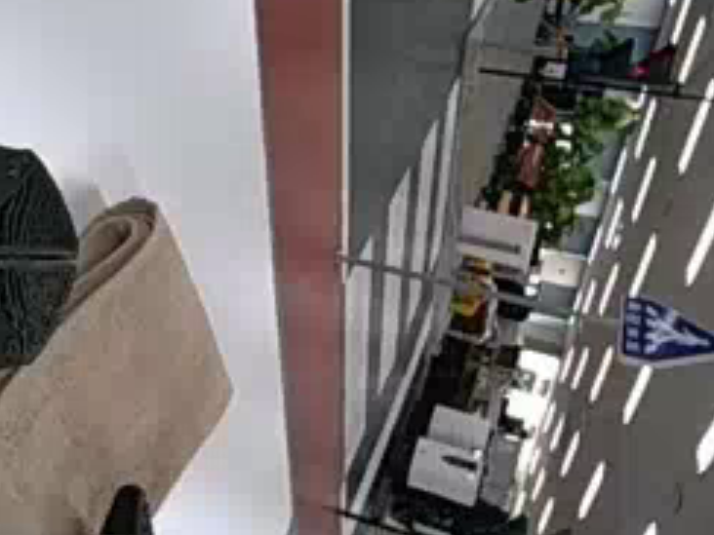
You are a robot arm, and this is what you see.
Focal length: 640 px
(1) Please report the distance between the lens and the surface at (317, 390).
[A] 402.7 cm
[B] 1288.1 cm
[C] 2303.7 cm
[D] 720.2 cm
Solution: A
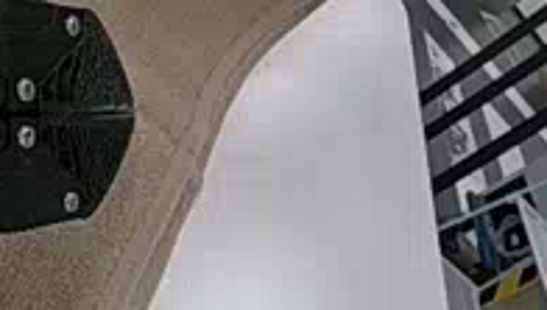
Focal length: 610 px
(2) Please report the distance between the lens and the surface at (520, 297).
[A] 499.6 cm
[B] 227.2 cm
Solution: B
